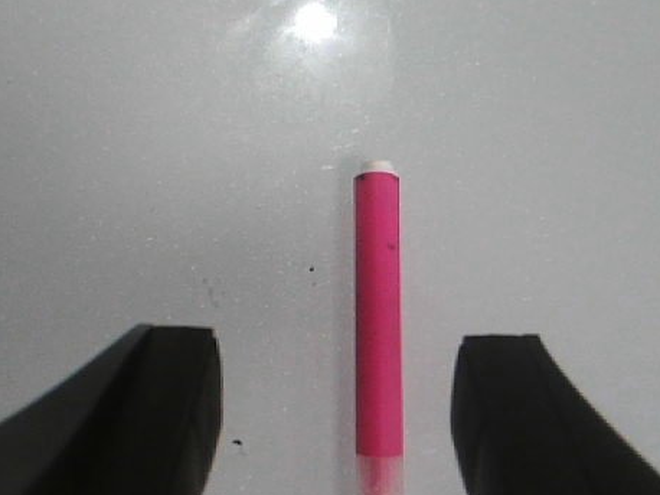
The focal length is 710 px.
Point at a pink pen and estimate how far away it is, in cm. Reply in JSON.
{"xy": [378, 329], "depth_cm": 23.5}
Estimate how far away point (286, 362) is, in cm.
24.2
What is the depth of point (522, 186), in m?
0.255
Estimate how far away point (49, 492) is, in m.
0.075
